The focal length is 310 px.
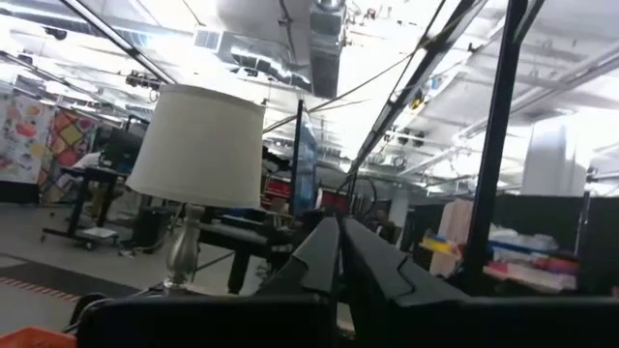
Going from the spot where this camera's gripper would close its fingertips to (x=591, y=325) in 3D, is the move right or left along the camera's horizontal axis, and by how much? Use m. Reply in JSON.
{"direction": "right", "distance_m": 0.022}

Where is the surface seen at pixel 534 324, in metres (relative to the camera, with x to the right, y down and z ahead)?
(0.025, 0.017, 0.036)

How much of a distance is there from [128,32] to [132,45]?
139 millimetres

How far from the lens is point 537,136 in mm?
3464

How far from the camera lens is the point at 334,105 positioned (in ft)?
13.807

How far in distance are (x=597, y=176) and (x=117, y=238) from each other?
5979 mm

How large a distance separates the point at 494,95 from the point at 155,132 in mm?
788

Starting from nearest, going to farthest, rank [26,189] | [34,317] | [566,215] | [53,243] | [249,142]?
1. [249,142]
2. [34,317]
3. [566,215]
4. [53,243]
5. [26,189]

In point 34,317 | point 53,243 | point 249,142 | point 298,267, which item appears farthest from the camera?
point 53,243

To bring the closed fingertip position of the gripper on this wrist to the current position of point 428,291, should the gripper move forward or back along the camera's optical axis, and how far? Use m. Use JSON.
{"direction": "back", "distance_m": 0.051}

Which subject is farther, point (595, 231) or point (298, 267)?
point (595, 231)

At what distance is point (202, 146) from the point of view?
563 mm

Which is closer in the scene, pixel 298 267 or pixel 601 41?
pixel 298 267

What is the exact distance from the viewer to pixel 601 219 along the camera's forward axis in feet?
7.797

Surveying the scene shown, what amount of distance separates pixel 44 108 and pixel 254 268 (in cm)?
421.3

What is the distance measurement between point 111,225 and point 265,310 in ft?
17.826

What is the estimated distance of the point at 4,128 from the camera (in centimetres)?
435.8

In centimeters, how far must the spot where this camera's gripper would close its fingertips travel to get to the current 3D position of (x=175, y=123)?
53.5

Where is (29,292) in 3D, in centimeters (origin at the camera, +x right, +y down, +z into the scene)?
(-219.3, 89.7, 240.7)

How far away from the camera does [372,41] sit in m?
3.045

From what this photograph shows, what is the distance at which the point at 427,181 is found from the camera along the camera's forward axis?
190.05 inches

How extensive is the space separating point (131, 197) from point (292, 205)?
465.6 cm

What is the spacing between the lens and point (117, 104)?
490.8 cm

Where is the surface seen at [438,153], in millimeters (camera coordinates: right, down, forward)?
(1907, -358, 4720)

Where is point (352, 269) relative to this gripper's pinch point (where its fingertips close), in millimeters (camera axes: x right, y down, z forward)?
(1, 6, -24)

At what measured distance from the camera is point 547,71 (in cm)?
260.5

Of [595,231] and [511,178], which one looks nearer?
[595,231]
